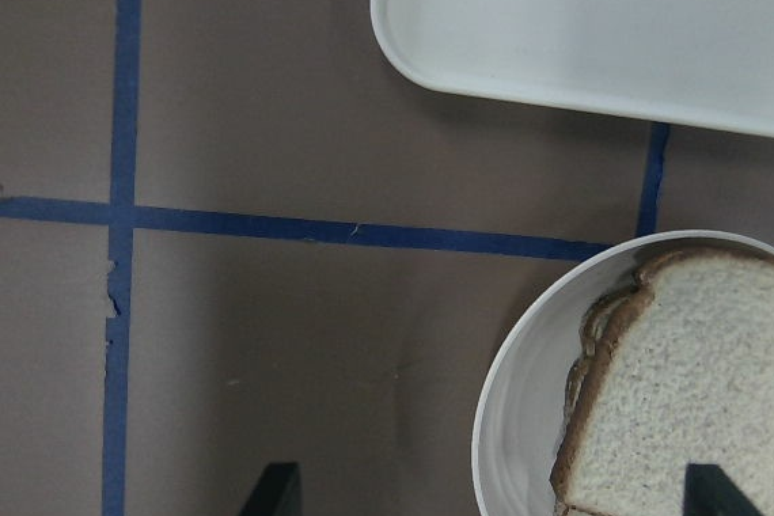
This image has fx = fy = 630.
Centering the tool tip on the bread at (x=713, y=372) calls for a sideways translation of 4.3 inches right.
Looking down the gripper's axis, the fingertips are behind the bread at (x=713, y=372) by 4.8 inches.
